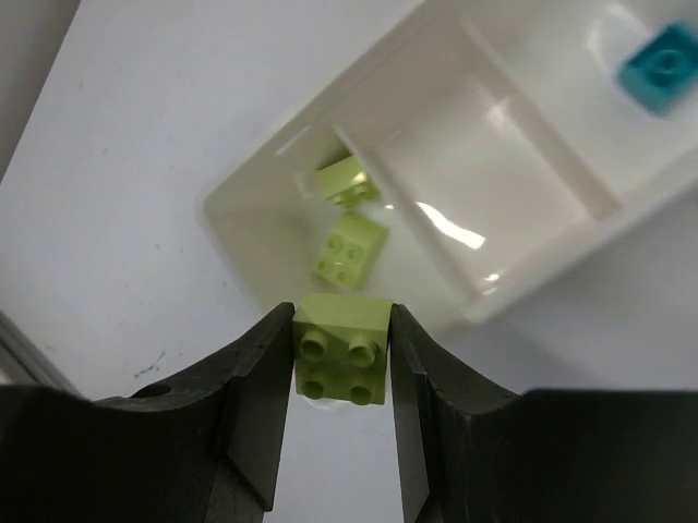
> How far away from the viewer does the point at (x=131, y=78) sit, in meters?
0.382 m.
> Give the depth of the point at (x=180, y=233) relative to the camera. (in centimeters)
35.7 cm.
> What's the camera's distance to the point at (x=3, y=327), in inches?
16.8 in.
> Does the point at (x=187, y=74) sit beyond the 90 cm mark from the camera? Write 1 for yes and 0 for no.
0
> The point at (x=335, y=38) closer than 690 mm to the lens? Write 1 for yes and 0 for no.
1
